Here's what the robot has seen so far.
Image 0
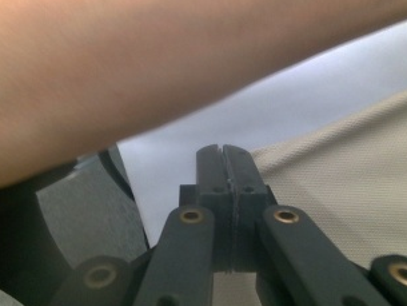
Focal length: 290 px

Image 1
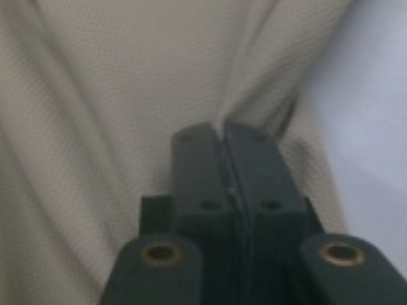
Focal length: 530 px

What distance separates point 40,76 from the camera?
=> Roughly 12.4 cm.
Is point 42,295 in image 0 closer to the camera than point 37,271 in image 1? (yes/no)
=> No.
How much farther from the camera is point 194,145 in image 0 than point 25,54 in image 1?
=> 9.2 cm.
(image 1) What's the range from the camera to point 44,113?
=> Roughly 11.5 cm.
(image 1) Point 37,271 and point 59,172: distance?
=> Roughly 2.0 cm.
